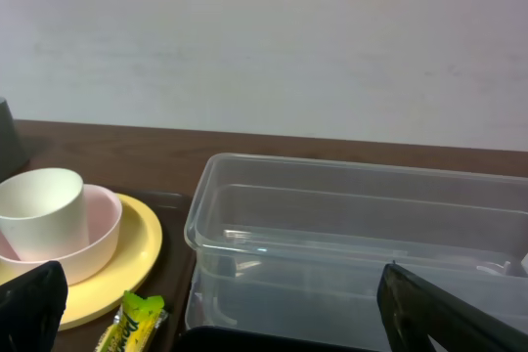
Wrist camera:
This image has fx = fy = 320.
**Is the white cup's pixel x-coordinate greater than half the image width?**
No

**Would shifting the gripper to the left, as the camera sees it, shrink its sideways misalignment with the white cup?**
Yes

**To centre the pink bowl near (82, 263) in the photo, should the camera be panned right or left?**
Left

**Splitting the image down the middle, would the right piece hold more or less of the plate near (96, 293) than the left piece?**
Less

